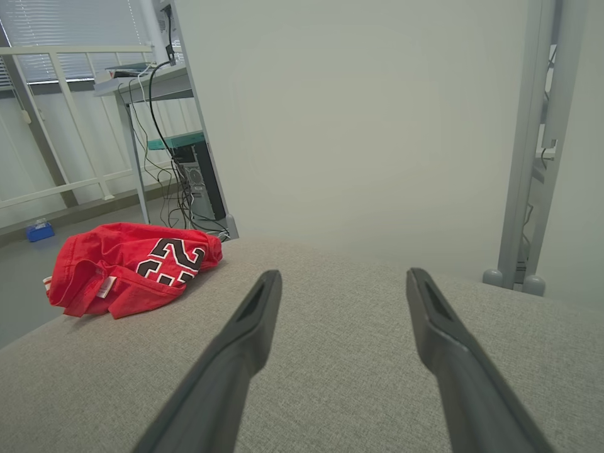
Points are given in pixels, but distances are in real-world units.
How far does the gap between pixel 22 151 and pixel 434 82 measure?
281.7 cm

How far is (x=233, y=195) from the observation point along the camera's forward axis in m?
1.218

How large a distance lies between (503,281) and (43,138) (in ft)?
9.573

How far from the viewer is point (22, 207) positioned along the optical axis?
2.402 meters

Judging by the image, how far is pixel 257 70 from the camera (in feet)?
2.941

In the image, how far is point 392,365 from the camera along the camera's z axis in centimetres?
26.4

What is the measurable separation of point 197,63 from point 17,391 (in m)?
0.995

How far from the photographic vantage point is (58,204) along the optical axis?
2518mm

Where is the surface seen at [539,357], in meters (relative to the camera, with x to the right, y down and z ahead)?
(0.211, 0.116, 0.243)

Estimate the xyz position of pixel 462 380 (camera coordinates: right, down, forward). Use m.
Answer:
(0.035, 0.034, 0.062)

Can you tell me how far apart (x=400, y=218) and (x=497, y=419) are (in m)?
0.721

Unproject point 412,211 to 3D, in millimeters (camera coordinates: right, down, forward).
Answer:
(259, -36, 712)

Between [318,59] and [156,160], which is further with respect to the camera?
[156,160]

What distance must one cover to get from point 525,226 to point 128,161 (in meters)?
2.758

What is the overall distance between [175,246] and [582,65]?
66.9 cm

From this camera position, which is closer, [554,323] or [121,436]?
[121,436]

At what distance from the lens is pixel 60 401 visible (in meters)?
0.313

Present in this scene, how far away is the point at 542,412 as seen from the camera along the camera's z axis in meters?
0.195

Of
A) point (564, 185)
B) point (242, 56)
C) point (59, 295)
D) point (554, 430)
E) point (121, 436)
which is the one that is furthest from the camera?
point (242, 56)

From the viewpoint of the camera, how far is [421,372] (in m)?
0.250

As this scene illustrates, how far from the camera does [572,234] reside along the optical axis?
505mm

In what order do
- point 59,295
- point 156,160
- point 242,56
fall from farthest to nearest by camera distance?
point 156,160 > point 242,56 > point 59,295

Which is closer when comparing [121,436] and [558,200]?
[121,436]
